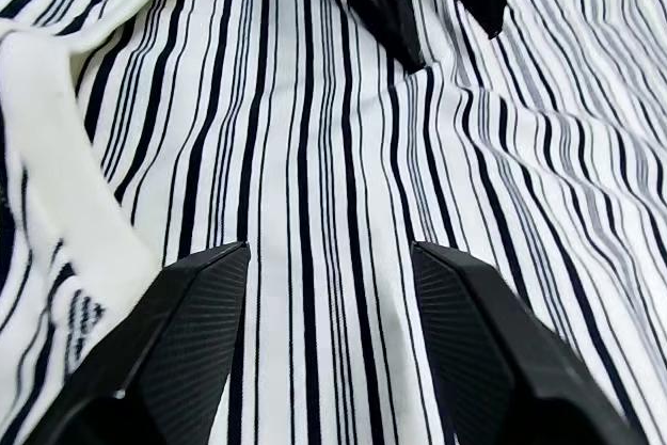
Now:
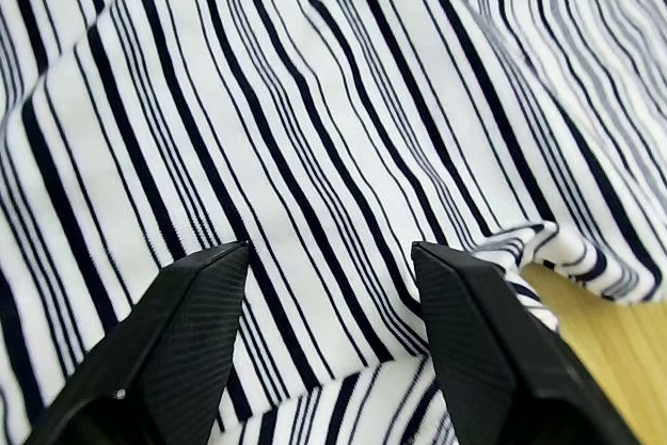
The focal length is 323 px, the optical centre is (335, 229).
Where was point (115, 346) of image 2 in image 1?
on the gripper
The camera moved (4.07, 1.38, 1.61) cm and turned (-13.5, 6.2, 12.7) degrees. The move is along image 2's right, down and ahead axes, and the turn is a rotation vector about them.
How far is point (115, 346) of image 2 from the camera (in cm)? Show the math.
Match in image 1: it moves with the camera, so can't triangulate
Depth: about 5.6 cm
